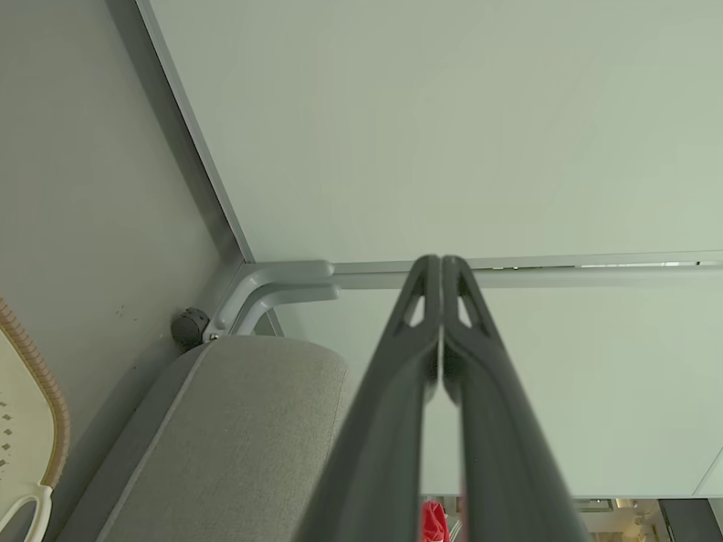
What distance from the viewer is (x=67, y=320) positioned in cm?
62.6

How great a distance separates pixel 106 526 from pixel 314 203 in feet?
1.758

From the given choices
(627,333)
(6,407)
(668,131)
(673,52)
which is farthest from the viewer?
(627,333)

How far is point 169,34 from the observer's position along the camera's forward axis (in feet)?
2.184

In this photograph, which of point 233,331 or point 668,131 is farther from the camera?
point 233,331

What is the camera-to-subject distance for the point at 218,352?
716mm

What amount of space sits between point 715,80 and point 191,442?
866mm

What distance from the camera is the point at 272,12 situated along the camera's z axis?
24.42 inches

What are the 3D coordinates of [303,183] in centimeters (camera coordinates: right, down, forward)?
(-9.9, -15.5, 80.3)

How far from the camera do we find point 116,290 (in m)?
0.708

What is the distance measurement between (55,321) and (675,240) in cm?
97.5

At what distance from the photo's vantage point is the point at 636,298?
84.8 cm

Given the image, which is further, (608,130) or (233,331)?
(233,331)

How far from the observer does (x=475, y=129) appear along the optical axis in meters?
0.679

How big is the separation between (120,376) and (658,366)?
106.1 centimetres

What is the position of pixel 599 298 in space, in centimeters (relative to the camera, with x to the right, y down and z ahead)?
(48.8, 5.8, 86.5)

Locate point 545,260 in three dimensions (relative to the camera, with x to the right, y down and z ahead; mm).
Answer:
(356, -20, 828)

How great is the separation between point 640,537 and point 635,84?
13.922 feet

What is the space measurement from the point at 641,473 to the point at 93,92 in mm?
1579

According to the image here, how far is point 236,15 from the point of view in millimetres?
632

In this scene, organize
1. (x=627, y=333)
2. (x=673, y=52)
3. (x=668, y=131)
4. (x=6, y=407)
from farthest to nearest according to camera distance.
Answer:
(x=627, y=333)
(x=668, y=131)
(x=673, y=52)
(x=6, y=407)

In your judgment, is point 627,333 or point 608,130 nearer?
point 608,130

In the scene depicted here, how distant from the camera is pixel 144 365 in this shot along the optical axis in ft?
2.500
